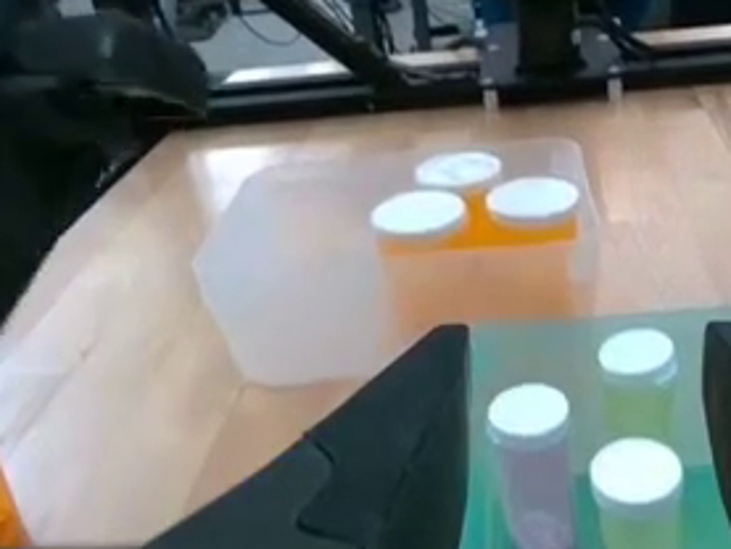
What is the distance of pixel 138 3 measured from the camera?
2.546ft

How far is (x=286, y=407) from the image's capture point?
408mm

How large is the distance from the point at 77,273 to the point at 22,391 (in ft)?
0.422

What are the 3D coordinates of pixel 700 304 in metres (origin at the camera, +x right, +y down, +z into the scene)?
(0.166, 0.016, 0.405)

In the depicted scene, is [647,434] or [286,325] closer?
[647,434]

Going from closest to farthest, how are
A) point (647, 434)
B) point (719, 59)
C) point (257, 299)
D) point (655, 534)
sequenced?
point (655, 534) < point (647, 434) < point (257, 299) < point (719, 59)

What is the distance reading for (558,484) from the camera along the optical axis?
0.865ft

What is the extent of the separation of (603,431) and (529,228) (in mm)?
106

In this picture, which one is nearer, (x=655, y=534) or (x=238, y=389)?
(x=655, y=534)

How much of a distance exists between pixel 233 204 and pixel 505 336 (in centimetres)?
18.7

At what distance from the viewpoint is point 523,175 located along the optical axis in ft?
1.537

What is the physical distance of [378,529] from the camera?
63 mm

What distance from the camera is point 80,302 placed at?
0.540 metres

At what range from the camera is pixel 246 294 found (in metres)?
0.389

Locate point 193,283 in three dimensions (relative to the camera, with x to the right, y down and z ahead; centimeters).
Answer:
(-9.8, 0.5, 53.3)

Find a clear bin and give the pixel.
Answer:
[370,246]

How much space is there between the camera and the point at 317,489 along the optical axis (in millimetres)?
67
